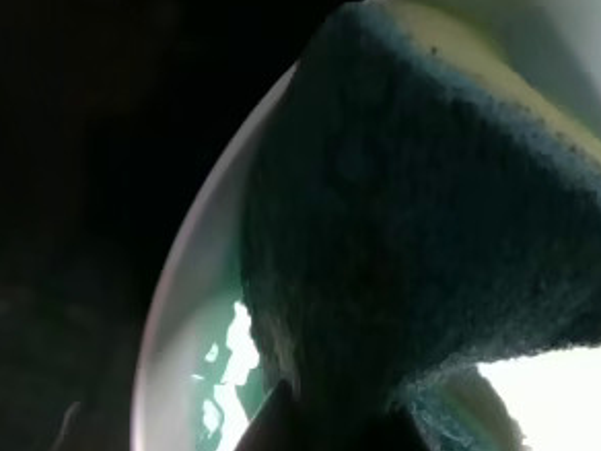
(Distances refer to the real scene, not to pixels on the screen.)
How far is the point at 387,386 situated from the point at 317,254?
1.8cm

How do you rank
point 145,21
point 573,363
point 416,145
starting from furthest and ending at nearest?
point 573,363 > point 145,21 > point 416,145

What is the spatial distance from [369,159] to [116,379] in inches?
2.80

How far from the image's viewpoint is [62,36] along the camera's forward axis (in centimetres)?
10.2

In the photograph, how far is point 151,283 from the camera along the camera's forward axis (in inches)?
4.61

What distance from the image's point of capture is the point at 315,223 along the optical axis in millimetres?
78

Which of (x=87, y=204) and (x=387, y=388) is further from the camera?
(x=87, y=204)

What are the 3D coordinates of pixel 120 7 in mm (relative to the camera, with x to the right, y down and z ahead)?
(-27, -33, 101)

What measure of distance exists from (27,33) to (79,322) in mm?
49

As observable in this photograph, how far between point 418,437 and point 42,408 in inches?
3.03

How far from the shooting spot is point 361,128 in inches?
3.00

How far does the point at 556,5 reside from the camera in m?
0.099

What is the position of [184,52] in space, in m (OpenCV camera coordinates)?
(-0.018, -0.027, 0.104)

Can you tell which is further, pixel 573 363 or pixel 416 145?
pixel 573 363

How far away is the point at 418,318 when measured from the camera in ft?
0.253

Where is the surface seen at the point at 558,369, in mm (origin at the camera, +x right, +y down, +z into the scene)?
(48, 27, 123)

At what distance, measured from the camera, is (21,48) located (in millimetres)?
102

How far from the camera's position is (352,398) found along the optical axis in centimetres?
8.0

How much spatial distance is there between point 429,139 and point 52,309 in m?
0.075

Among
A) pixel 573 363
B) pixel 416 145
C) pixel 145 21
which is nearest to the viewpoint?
pixel 416 145

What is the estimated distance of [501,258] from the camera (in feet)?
0.252

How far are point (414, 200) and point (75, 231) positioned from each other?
6.2 centimetres

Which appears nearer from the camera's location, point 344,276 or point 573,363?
point 344,276
